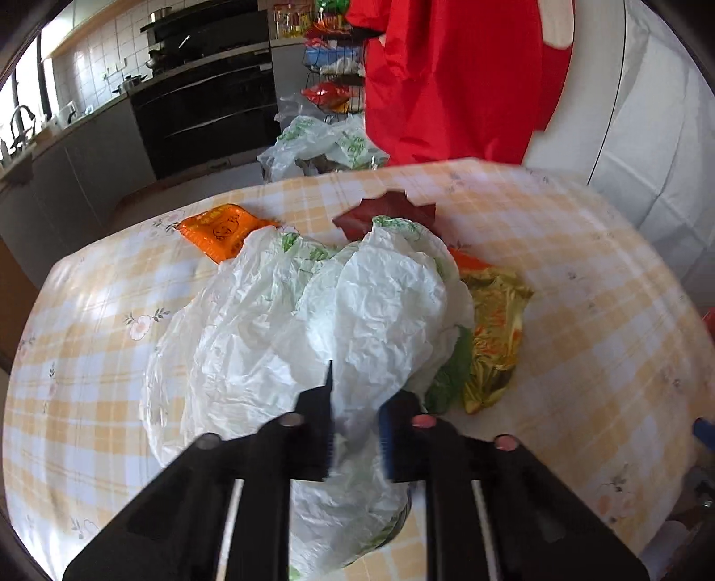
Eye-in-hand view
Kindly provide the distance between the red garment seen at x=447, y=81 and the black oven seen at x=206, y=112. roughly 158.8 centimetres
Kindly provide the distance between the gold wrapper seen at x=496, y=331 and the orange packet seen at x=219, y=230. roughly 28.7 centimetres
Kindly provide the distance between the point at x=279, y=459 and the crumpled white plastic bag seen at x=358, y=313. roughly 6.5 centimetres
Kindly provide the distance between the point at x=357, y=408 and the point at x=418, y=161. roughly 44.7 centimetres
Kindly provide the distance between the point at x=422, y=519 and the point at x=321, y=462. roughly 11.3 centimetres
